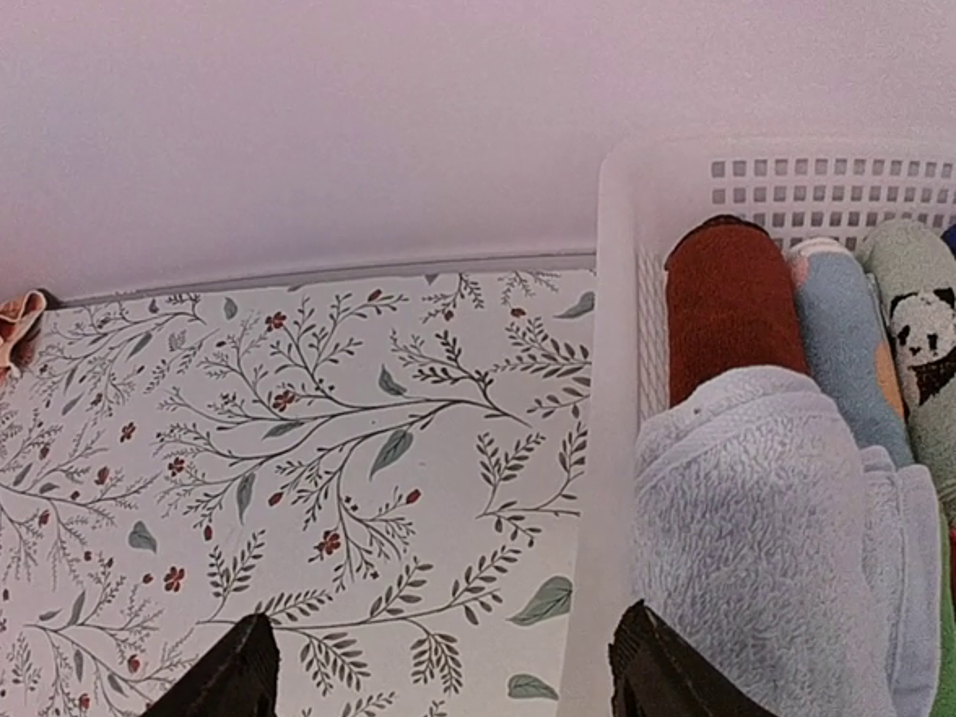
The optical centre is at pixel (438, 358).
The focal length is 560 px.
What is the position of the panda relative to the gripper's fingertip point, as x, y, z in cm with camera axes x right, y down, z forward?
(19.3, -4.7, 7.1)
